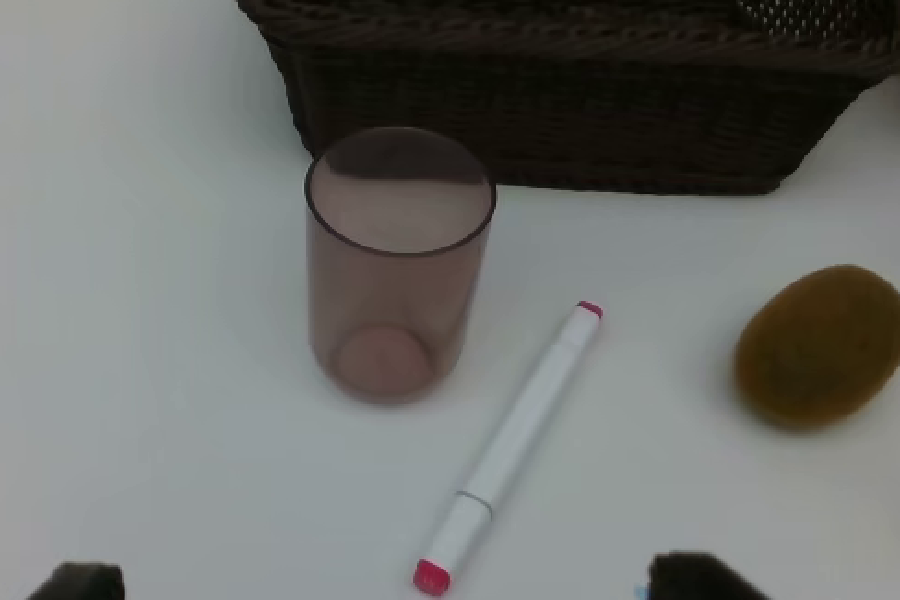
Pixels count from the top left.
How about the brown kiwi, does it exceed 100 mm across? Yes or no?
No
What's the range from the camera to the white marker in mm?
452 mm
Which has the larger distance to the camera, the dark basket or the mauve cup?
The dark basket
